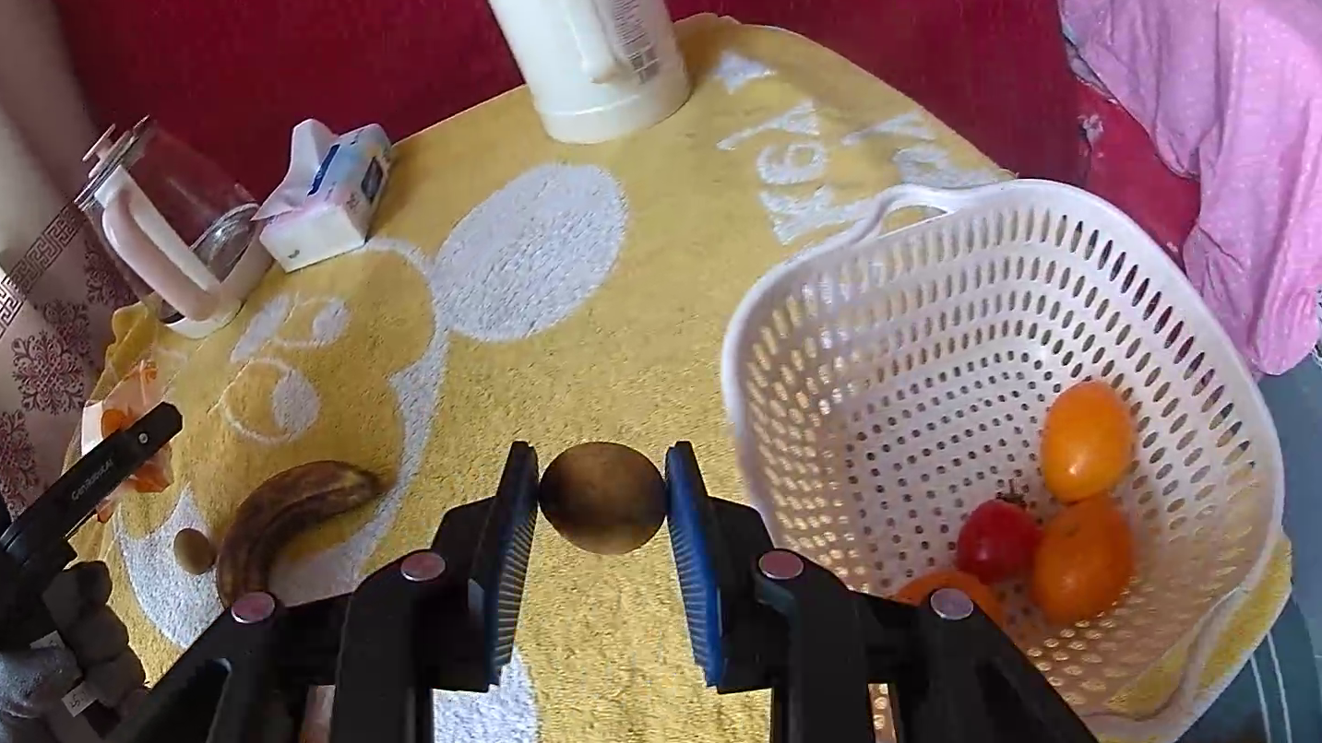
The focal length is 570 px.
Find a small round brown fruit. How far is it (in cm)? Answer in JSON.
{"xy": [604, 502], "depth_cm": 11.0}
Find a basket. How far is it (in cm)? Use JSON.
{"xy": [891, 373], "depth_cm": 19.9}
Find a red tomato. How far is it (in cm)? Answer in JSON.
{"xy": [999, 536], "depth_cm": 13.4}
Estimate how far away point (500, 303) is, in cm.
31.9
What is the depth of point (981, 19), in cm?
68.4
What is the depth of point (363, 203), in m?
0.428
